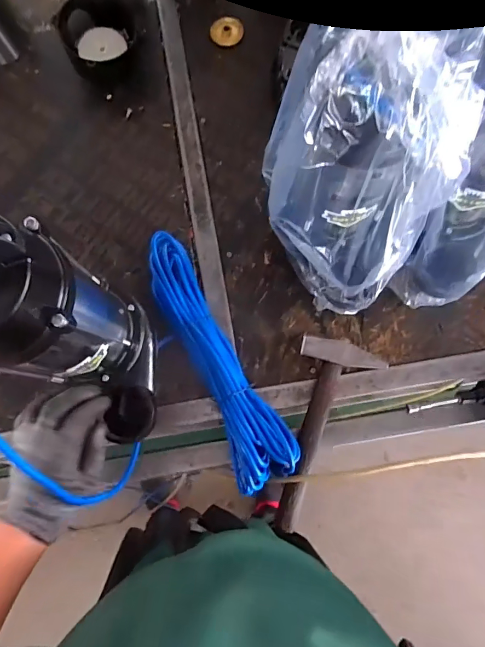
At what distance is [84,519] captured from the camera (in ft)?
4.220

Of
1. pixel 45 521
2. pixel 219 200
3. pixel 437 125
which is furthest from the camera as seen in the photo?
pixel 219 200

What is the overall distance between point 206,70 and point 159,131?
140 millimetres

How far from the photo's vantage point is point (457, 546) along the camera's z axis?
1361mm

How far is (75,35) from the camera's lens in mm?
716

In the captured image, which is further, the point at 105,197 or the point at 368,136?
the point at 105,197

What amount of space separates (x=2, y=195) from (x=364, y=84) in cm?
63.0

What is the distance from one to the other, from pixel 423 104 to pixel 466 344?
42.6 cm

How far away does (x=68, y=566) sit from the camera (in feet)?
4.030

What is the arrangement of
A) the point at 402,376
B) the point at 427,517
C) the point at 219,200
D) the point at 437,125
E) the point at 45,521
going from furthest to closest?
the point at 427,517 > the point at 219,200 > the point at 402,376 > the point at 45,521 > the point at 437,125

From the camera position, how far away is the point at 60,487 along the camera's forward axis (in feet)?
1.405

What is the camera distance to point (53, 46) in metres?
0.764

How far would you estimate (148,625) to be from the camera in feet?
0.927

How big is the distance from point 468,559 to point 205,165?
1.419 meters

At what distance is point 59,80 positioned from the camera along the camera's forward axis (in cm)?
75.1

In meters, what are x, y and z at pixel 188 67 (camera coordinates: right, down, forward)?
(-0.096, -0.450, 0.741)

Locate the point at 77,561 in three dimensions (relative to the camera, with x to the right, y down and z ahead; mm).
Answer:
(-485, 699, 1242)

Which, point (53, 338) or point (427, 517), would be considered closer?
point (53, 338)

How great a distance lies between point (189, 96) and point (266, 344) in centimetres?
45.2

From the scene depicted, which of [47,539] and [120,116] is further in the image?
[120,116]

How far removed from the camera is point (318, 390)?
0.615 meters

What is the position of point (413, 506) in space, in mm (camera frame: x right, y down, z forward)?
(593, 635, 1470)

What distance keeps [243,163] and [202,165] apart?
0.068 meters
